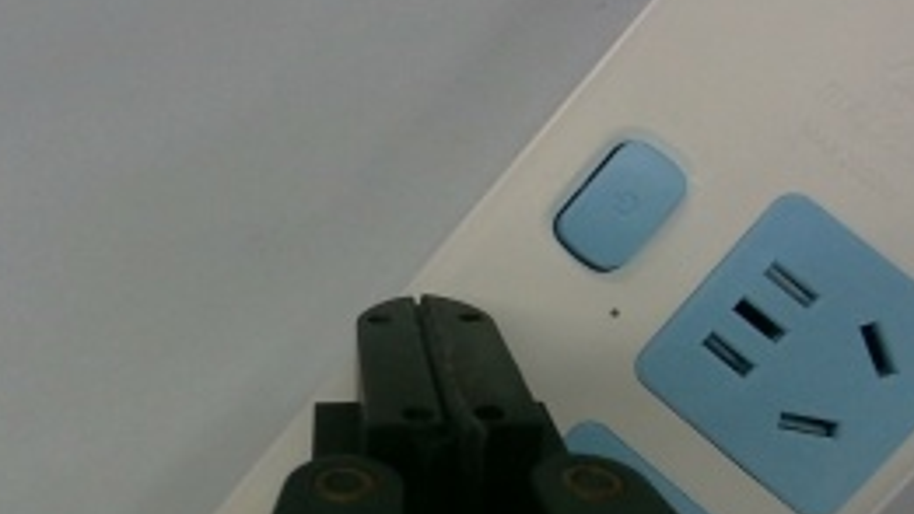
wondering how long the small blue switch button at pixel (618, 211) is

Around 1.8 cm.

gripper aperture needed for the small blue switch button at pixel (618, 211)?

Around 1.1 cm.

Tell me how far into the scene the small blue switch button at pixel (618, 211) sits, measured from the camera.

Around 10.6 cm.

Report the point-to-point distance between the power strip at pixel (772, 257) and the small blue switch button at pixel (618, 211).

Around 2.2 cm.

